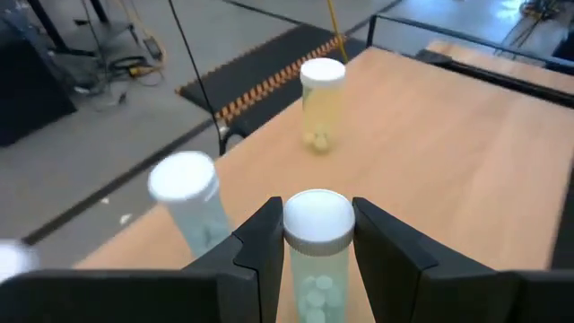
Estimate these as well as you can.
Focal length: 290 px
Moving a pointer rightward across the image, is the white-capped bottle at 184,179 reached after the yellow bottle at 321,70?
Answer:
No.
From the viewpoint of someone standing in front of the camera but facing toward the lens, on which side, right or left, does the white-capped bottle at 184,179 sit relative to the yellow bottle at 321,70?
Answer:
Right.
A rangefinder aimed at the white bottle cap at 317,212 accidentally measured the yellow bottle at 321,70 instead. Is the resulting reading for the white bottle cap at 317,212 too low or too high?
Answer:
Too high.
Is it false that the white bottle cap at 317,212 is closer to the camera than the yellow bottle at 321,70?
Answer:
No.
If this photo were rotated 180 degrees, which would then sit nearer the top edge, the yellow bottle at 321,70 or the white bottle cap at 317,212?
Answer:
The white bottle cap.
